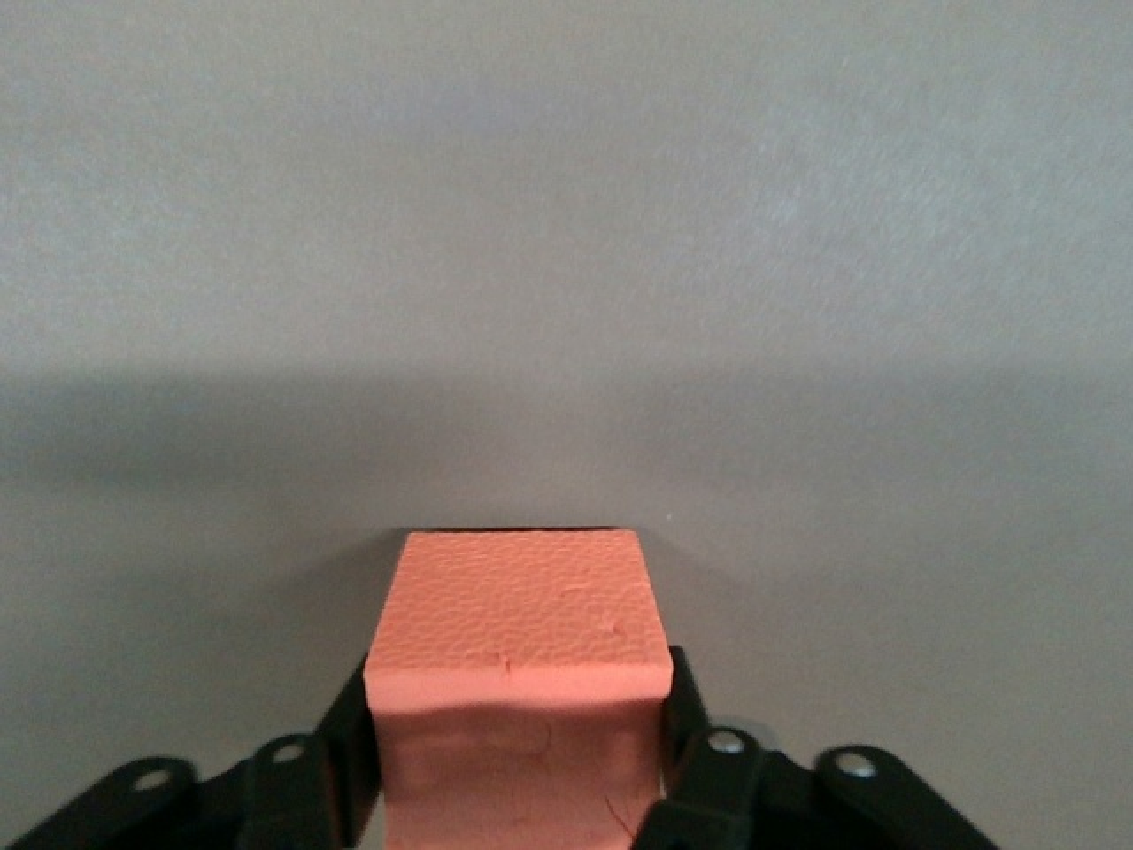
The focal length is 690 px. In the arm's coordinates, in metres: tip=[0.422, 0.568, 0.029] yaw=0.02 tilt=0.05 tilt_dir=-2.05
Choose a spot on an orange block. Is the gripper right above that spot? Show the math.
Orange block: at (516, 647)
Going straight down, the gripper lands at: (525, 677)
Error right in the image ~ 0.000 m
Error up in the image ~ 0.019 m
Image right, in the arm's axes = (cos(yaw), sin(yaw)) = (cos(0.02), sin(0.02)) = (1.000, 0.020)
Image up, in the arm's axes = (-sin(yaw), cos(yaw)) = (-0.020, 1.000)
Move = error right * image right + error up * image up = 0.000 * (1.000, 0.020) + 0.019 * (-0.020, 1.000) = (0.000, 0.019) m
Goal = tip + move = (0.422, 0.568) + (0.000, 0.019) = (0.422, 0.587) m
Distance to move = sqrt(0.000**2 + 0.019**2) = 0.019 m
Lined up (within 0.02 m)? 0.019 < 0.02, so yes
